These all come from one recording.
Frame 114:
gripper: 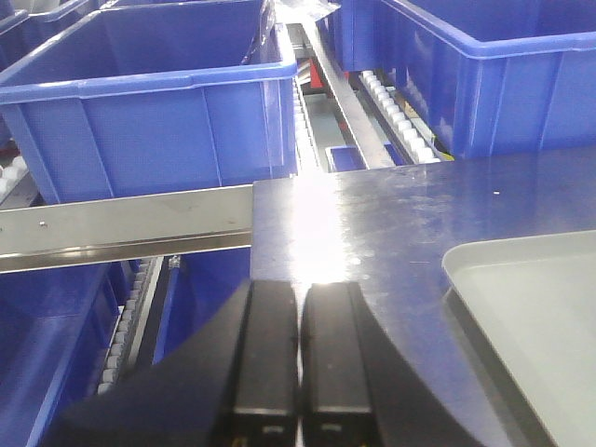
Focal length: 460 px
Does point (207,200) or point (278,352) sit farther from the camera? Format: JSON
{"answer": "point (207,200)"}
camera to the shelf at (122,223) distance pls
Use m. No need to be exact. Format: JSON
{"answer_m": 0.61}
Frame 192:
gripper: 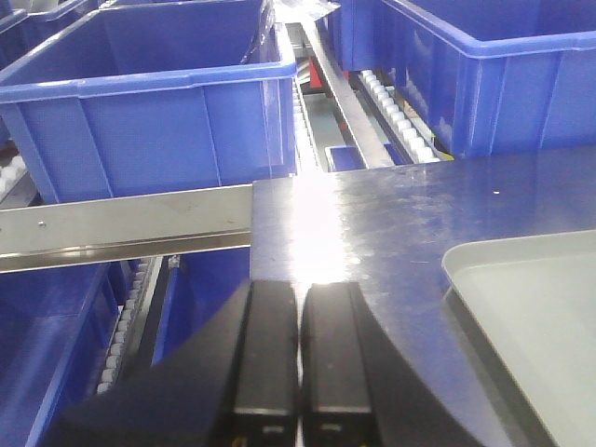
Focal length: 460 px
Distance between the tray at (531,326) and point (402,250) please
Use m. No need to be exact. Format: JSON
{"answer_m": 0.12}
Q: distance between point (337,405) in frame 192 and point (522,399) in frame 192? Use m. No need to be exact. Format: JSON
{"answer_m": 0.23}
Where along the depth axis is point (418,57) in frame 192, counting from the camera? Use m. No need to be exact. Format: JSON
{"answer_m": 0.69}
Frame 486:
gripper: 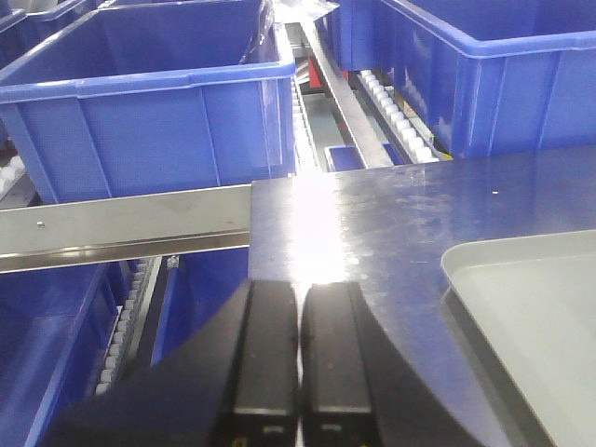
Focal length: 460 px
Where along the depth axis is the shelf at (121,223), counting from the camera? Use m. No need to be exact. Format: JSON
{"answer_m": 0.61}
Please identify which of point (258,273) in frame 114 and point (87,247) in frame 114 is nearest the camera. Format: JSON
{"answer": "point (258,273) in frame 114"}
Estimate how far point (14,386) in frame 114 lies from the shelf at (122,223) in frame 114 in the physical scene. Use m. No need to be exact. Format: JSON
{"answer_m": 0.68}
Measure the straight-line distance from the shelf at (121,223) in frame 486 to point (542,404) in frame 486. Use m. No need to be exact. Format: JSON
{"answer_m": 0.51}
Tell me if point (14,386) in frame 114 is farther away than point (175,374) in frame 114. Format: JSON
{"answer": true}
